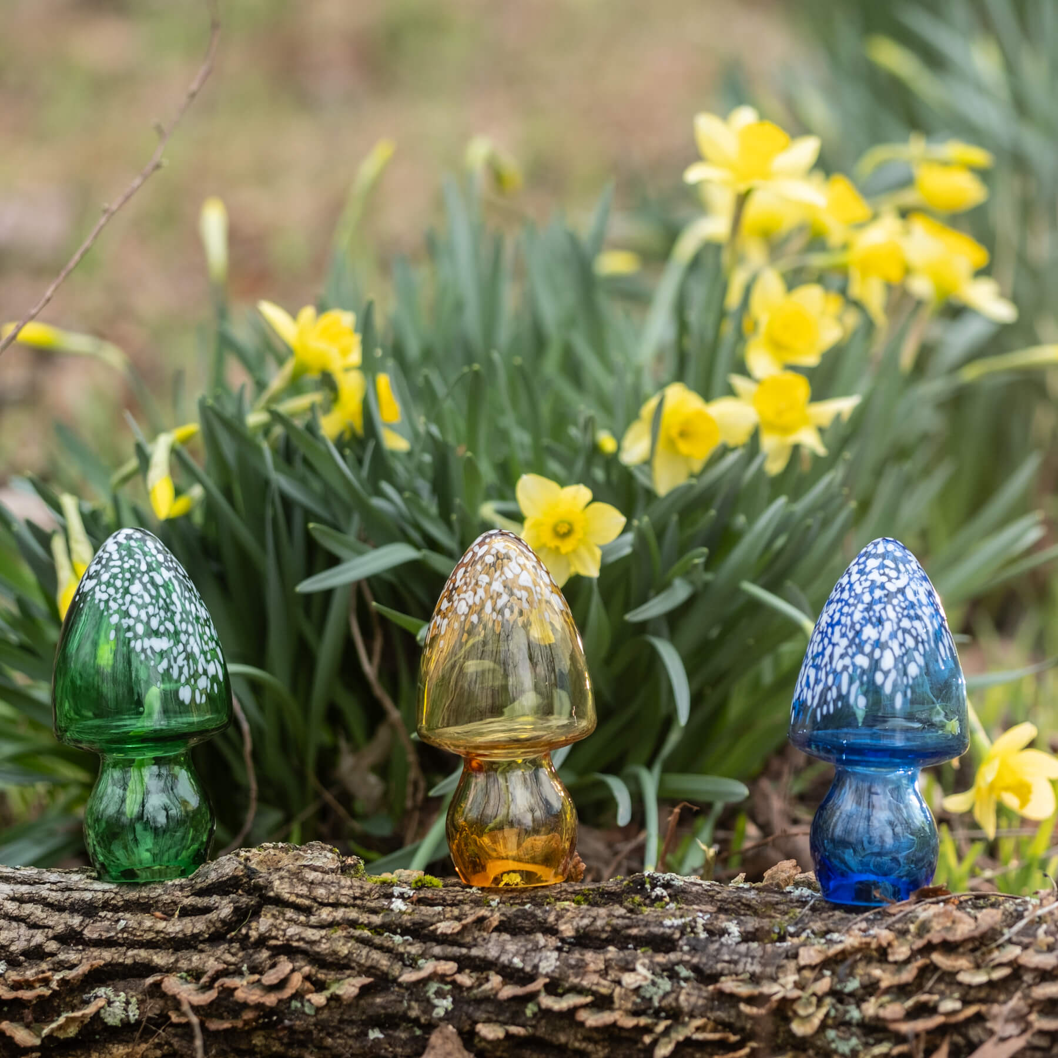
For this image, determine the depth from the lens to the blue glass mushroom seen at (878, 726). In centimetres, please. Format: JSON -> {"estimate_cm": 56.9}
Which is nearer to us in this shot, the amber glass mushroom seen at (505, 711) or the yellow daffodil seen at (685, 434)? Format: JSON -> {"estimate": "amber glass mushroom"}
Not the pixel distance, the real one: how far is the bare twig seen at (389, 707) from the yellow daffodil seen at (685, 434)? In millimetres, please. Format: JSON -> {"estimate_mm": 182}
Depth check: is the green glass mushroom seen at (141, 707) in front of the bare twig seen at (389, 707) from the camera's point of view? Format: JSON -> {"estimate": true}
